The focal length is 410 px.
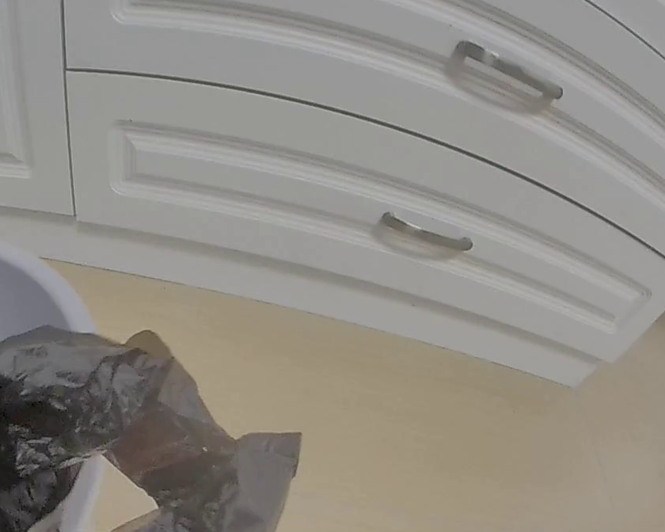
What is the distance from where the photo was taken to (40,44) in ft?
1.05

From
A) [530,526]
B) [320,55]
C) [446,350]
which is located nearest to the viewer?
[320,55]

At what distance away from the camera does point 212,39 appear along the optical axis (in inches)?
13.81

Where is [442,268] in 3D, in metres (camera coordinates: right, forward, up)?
(0.130, 0.517, -0.001)

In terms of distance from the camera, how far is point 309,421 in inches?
16.88

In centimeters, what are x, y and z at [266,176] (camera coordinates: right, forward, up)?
(-6.4, 43.5, 9.4)

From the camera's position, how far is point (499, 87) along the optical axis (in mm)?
394

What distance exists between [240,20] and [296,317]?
0.35m

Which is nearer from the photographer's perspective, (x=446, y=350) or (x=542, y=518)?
(x=542, y=518)

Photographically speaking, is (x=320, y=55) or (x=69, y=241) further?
(x=69, y=241)

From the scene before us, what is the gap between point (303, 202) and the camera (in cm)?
45.6

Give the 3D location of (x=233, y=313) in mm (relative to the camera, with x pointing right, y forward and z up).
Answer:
(-123, 514, -58)

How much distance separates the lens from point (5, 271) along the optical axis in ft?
0.51

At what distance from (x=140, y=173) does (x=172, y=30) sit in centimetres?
15.3

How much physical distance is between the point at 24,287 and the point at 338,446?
355mm

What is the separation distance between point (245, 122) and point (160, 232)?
0.17 m

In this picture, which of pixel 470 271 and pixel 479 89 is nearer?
pixel 479 89

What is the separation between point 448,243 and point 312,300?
0.599ft

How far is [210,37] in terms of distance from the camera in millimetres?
349

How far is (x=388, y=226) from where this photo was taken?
48.1cm

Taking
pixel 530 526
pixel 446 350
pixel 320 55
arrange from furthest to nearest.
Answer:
1. pixel 446 350
2. pixel 530 526
3. pixel 320 55

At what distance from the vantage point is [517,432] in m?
0.54

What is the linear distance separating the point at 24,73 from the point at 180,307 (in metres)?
0.32
